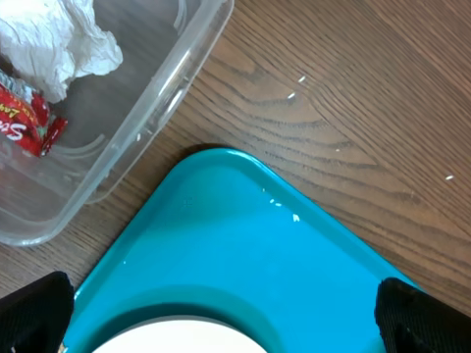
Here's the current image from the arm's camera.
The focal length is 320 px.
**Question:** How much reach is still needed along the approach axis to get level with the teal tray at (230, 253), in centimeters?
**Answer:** 13.5 centimeters more.

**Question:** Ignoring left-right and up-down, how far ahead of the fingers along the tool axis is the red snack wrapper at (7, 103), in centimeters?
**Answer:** Approx. 12.2 centimeters.

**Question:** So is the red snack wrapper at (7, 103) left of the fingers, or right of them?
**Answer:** Left, that's it.

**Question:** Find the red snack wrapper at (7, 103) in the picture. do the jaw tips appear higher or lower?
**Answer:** In the picture, the jaw tips appear lower than the red snack wrapper at (7, 103).

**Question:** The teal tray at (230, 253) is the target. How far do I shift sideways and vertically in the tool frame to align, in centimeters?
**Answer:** To line the gripper up with the teal tray at (230, 253) in its own frame, it should move 0.4 centimeters to the right and 9.8 centimeters down.

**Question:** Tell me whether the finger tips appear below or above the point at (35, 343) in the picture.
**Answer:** The finger tips appear above the point at (35, 343) in the picture.

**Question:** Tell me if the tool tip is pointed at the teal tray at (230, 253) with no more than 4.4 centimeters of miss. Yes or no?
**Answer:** No

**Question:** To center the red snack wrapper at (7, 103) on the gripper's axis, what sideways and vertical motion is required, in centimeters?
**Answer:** Move 13.3 centimeters to the left and 2.8 centimeters up.

